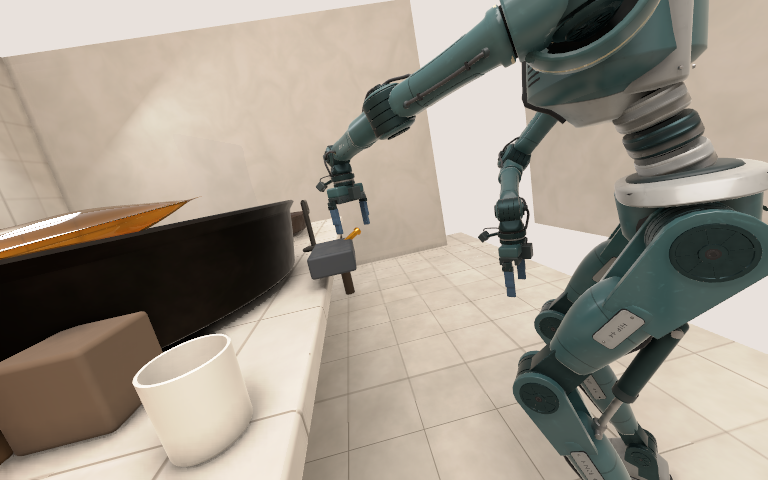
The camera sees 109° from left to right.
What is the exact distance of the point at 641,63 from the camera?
41.4cm

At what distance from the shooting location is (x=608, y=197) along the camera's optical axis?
2641 mm

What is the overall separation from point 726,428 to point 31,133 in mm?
5252

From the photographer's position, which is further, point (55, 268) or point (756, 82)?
point (756, 82)

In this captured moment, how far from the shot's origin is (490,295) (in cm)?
204.0

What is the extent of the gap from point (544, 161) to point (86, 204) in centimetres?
518.8

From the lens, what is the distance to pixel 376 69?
3097mm

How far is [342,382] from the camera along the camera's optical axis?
1.440m

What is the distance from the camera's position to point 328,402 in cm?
132.3

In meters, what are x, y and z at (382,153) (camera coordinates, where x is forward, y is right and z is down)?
(3.273, -0.018, -1.019)

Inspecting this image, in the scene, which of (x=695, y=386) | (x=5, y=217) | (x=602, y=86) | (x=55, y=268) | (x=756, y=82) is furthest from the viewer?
(x=5, y=217)

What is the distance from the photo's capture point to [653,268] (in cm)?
42.6

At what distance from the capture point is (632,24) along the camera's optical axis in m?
0.328

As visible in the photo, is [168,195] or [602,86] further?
[168,195]

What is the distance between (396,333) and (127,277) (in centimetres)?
152.2

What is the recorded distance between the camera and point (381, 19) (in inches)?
118.58

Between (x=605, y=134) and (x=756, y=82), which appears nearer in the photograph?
(x=756, y=82)

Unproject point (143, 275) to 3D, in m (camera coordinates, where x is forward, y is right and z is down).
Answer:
(0.477, -0.413, 0.061)

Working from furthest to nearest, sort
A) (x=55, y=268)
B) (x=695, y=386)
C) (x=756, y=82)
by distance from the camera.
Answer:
(x=756, y=82)
(x=695, y=386)
(x=55, y=268)

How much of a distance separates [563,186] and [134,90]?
470.1cm

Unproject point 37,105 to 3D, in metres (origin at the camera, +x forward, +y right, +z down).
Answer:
(2.769, -3.452, -1.340)

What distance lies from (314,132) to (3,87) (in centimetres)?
286.3

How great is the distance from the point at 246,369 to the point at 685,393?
1.487 meters
